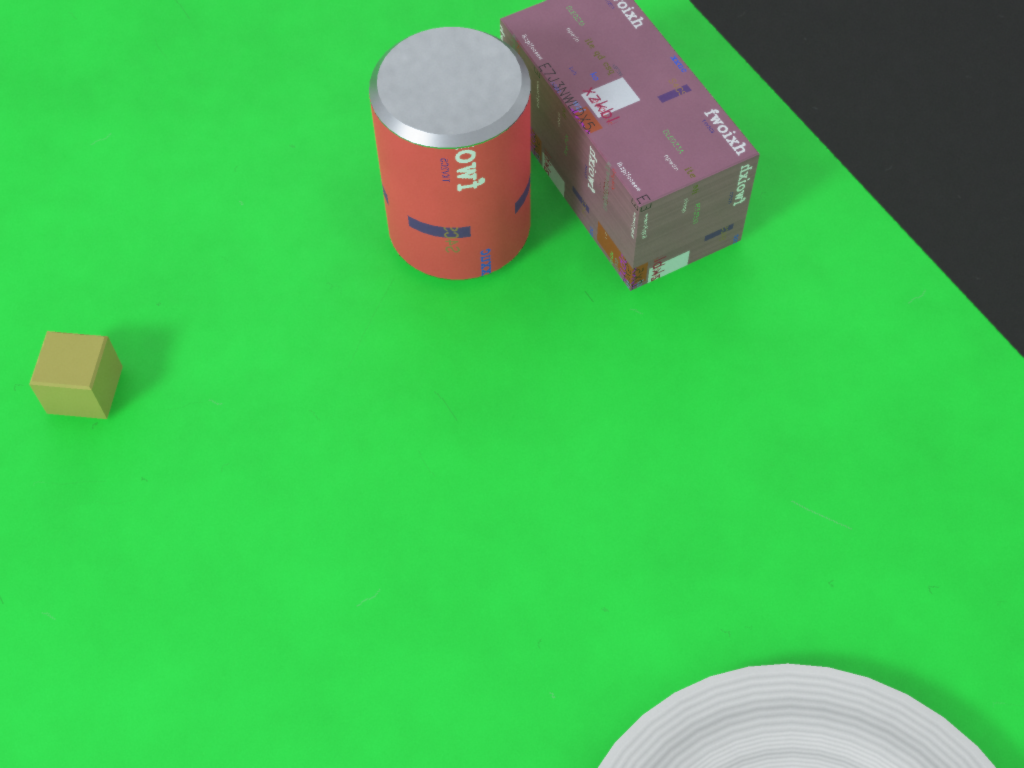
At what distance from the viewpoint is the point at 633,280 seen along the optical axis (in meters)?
0.69

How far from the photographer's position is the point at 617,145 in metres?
0.66

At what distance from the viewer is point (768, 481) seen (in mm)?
644

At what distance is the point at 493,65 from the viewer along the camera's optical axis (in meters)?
0.63

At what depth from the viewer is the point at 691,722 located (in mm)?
572

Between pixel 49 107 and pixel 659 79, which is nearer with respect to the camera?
pixel 659 79

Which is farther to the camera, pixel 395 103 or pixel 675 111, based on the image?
pixel 675 111

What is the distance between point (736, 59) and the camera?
2.561 feet

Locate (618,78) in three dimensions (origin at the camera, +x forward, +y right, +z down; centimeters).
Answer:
(68.0, 5.3, -15.1)

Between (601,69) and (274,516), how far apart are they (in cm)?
27.0

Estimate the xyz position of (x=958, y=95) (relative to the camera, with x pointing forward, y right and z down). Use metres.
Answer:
(1.876, 0.608, -0.393)

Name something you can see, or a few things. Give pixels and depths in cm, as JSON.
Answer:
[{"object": "can", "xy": [454, 150], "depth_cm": 61.3}]

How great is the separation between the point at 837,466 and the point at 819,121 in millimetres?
1296

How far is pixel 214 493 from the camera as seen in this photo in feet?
2.11

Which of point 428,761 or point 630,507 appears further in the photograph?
point 630,507

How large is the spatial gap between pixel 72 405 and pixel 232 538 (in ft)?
0.34

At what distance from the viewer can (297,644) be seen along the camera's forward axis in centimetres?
60.5
